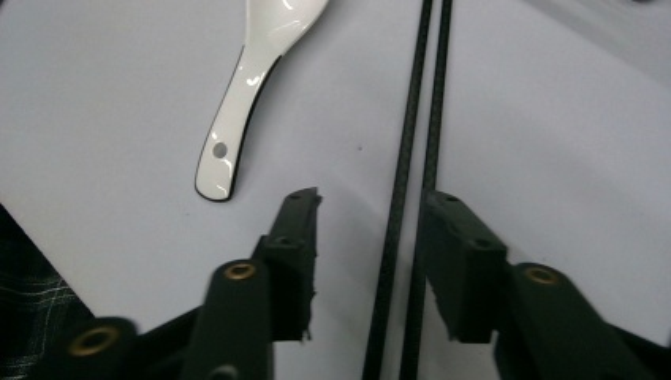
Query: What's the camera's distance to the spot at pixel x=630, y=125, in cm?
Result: 14 centimeters
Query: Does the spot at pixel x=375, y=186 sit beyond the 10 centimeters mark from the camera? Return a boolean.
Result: true
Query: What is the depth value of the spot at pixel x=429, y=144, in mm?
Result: 140 millimeters
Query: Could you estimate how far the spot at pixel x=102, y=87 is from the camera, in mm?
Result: 163 millimeters
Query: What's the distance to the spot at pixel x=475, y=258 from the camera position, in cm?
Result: 7 centimeters
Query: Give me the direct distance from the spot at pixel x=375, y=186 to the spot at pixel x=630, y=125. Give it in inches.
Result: 4 inches
